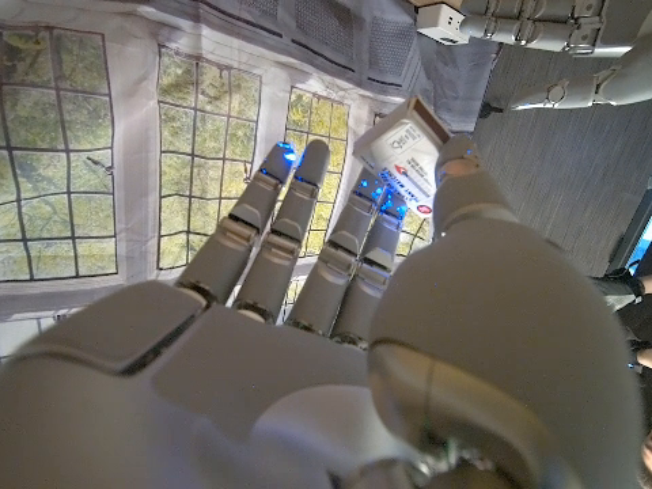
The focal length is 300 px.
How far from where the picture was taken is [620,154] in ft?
4.778

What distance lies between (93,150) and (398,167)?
47.3 cm

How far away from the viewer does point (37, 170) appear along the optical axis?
394 mm

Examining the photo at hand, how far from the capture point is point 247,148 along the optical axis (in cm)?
56.9

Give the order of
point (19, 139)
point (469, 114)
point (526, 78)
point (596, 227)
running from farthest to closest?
point (526, 78) > point (596, 227) > point (469, 114) > point (19, 139)

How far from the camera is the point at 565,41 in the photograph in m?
0.279

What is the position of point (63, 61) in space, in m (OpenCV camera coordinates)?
(-0.335, -0.215, 0.392)

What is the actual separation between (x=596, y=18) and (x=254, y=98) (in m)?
0.456

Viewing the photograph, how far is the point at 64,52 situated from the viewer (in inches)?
15.44

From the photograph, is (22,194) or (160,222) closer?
(22,194)

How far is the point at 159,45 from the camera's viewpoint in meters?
0.440

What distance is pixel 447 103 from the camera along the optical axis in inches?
36.30

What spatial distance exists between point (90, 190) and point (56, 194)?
4.0cm

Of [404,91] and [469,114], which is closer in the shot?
[404,91]

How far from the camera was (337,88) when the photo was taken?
0.658 meters

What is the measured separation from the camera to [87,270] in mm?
505

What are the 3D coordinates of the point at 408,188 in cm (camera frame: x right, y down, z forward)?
(3.8, -2.4, 14.1)

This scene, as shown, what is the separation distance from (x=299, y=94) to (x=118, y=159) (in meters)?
0.334

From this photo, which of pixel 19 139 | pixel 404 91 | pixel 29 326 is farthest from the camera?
pixel 404 91

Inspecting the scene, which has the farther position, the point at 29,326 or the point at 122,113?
the point at 29,326

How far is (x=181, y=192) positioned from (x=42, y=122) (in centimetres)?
19.0

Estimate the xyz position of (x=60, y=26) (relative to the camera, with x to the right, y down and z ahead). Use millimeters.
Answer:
(-337, -255, 392)

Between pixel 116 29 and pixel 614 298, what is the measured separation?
160.7cm
